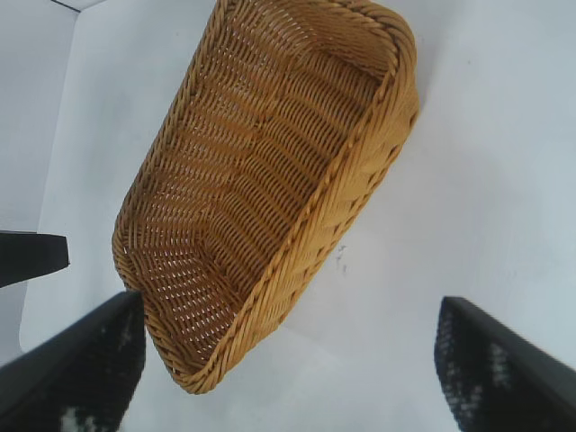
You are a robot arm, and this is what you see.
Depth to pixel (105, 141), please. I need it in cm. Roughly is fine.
Approximately 64 cm.
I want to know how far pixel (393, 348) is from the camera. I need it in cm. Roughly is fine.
Depth: 33 cm.
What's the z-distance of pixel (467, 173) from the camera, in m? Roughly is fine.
0.31 m from the camera.
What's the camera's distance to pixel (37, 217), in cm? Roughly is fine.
It's about 76 cm away.
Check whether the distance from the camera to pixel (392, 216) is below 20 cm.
no
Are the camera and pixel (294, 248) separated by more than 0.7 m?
no
